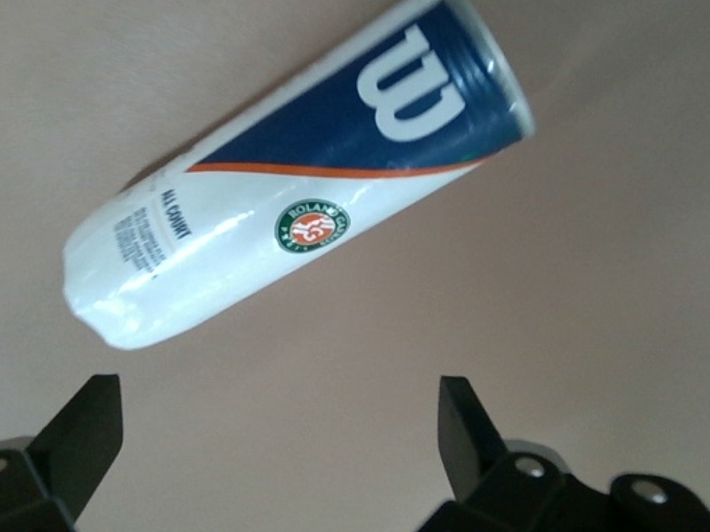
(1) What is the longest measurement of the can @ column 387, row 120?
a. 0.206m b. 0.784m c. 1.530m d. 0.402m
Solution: a
